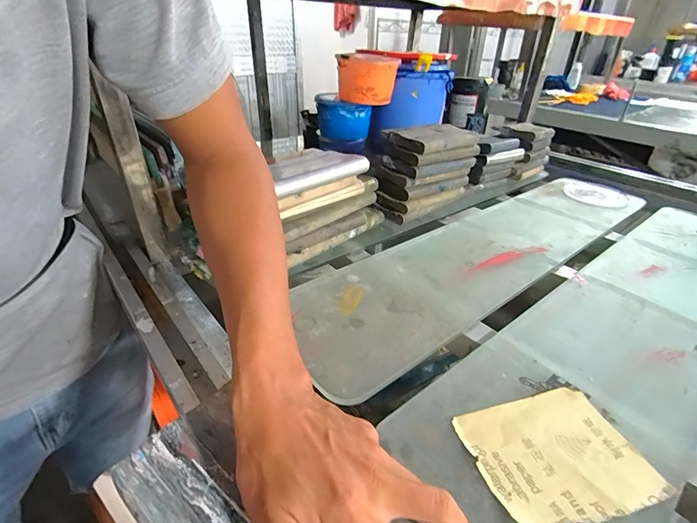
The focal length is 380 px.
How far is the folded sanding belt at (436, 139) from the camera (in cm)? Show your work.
Opposite edges: (390, 143), (477, 134)
Actual span ≈ 16.5 cm
Apparent span = √((477 − 390)² + (143 − 134)²) = 87 px
Distance from the camera = focal length × actual span ÷ apparent span = 380 × 16.5 ÷ 87 = 72.1 cm
